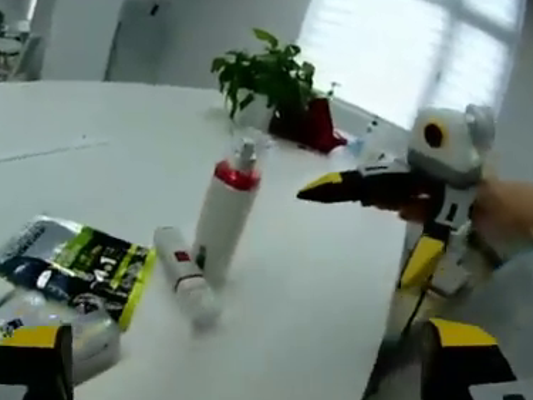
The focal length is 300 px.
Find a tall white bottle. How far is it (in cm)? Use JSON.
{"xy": [233, 182], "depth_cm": 26.9}
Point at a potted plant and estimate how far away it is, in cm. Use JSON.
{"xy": [262, 83], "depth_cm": 92.9}
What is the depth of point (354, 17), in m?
2.116
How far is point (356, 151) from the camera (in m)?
1.224
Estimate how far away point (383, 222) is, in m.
0.650
